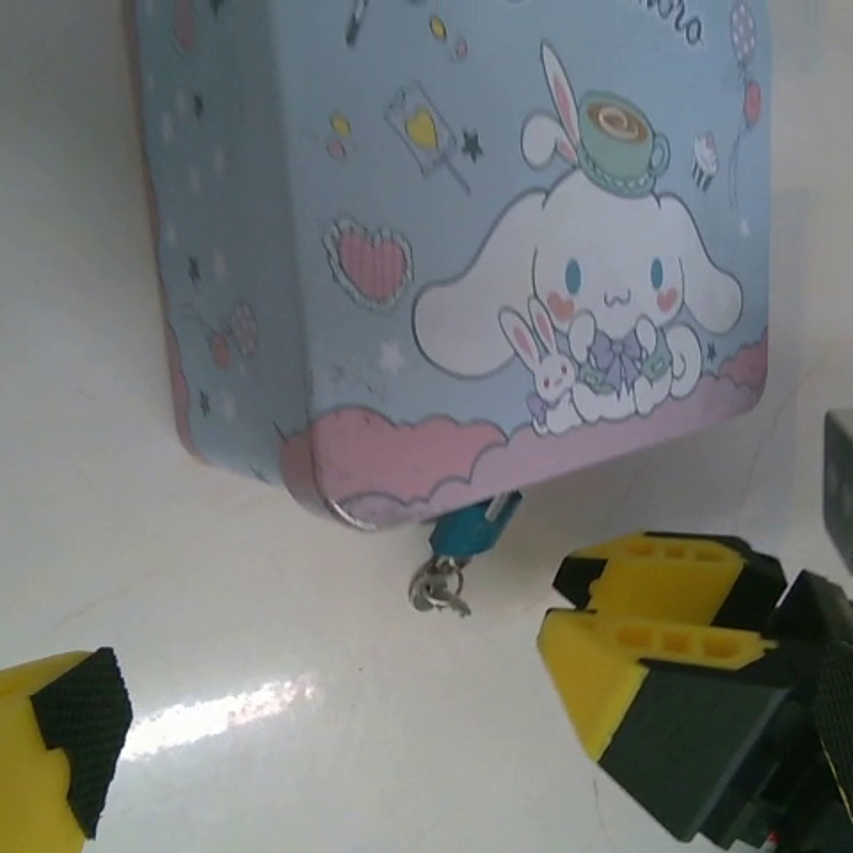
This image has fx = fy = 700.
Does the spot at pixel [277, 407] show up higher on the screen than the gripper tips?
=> yes
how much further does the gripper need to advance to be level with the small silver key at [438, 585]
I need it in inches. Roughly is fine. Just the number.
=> 5
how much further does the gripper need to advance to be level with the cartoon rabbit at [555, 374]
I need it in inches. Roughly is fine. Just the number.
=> 3
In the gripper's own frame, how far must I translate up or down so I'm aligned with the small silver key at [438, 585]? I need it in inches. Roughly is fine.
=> down: 3
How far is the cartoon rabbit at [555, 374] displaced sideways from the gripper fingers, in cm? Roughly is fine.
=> right: 2
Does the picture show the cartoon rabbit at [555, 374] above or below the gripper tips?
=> above
